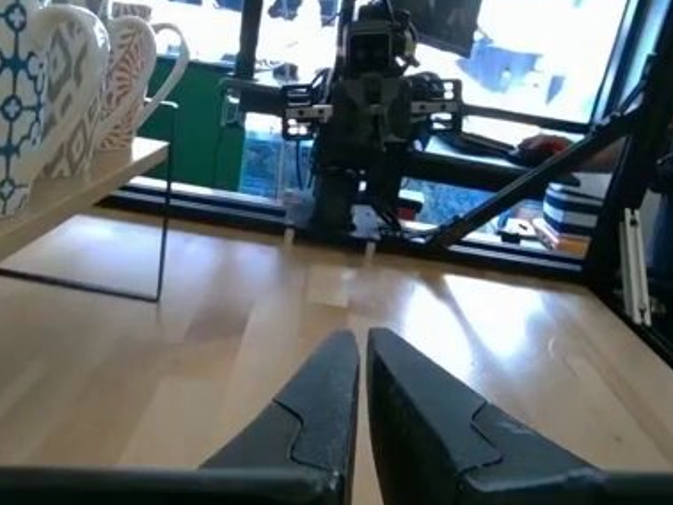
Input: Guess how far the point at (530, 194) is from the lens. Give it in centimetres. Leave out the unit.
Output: 75.7
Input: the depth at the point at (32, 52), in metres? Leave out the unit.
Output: 0.235
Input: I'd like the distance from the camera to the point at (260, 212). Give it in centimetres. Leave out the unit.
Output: 80.9
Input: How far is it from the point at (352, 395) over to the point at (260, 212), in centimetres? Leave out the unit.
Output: 74.4
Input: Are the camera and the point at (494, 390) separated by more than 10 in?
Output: Yep
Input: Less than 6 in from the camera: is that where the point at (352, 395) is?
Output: Yep
